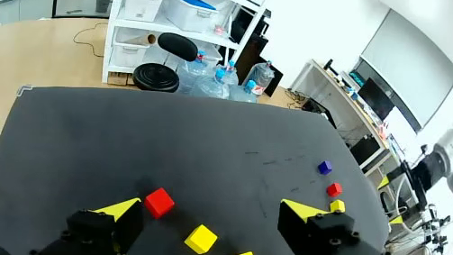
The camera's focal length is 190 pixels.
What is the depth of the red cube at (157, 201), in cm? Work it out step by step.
Real size: about 3.3 cm
Opposite edges: (151, 193), (166, 213)
Apparent size = sqrt((166 - 151)^2 + (213 - 193)^2) = 25 px
Distance from the camera = focal length * real size / apparent size = 190 * 3.3 / 25 = 25.1 cm
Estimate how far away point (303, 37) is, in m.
2.132
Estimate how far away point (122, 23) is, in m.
1.106
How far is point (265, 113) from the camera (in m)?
0.577
